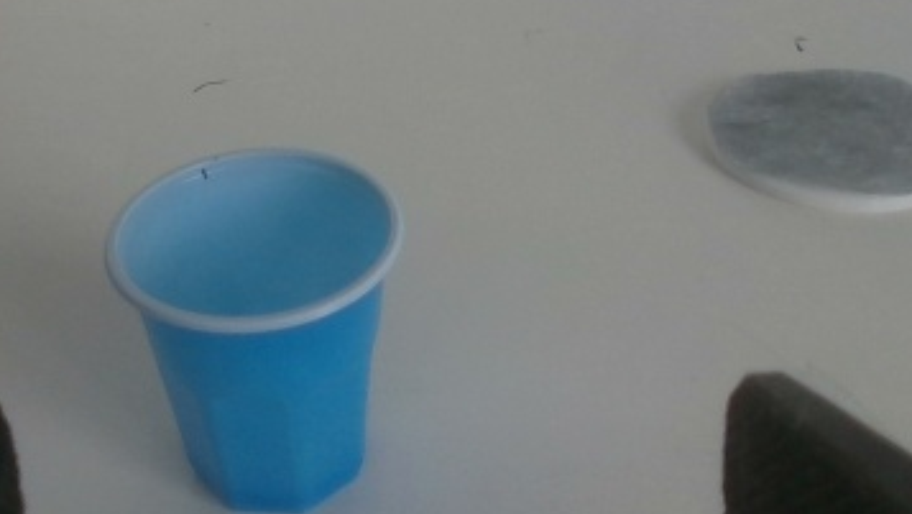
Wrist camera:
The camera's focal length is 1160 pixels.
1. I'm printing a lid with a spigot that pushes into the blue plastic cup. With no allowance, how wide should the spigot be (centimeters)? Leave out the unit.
6.5
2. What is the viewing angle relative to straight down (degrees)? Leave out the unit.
52
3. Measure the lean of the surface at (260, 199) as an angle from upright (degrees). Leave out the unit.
1
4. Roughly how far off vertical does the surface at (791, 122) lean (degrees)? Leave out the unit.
89
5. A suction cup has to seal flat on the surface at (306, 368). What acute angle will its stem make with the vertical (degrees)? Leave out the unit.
82
